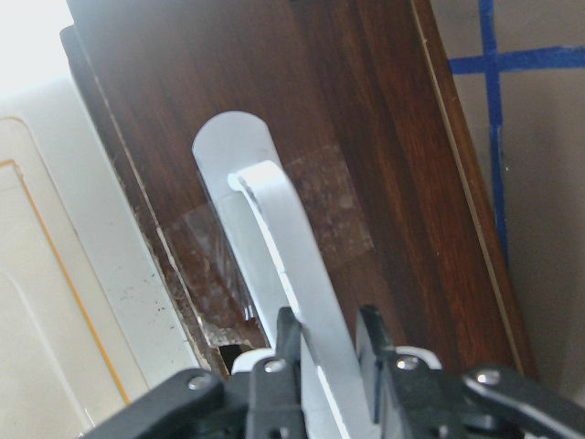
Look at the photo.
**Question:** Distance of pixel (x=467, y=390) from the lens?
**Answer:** 10.3cm.

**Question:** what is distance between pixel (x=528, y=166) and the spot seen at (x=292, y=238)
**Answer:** 17.0cm.

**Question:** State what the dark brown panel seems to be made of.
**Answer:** The dark brown panel seems to be made of wood or a wood-look material.

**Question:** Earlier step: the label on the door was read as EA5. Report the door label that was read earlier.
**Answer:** EA5

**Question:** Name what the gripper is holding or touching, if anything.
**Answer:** a white door handle

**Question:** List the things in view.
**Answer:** white handle, dark brown panel, clear tape, blue tape, black gripper fingers, cream panel

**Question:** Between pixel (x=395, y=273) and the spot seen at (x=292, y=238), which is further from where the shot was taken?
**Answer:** Pixel (x=395, y=273).

